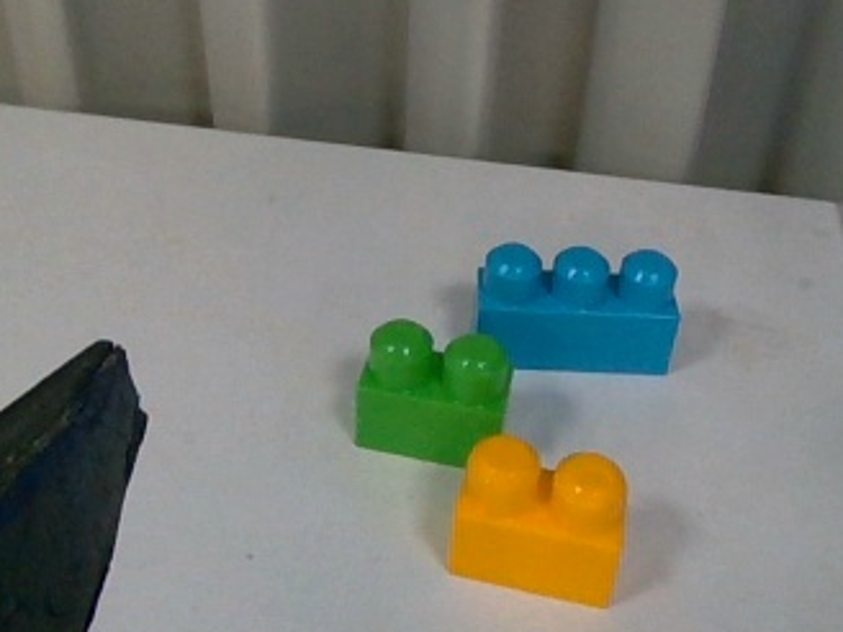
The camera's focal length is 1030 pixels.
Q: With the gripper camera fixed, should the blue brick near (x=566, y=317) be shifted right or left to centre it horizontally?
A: left
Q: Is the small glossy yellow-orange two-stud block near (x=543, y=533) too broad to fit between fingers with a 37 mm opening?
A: yep
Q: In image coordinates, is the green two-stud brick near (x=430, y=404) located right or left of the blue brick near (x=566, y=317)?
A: left
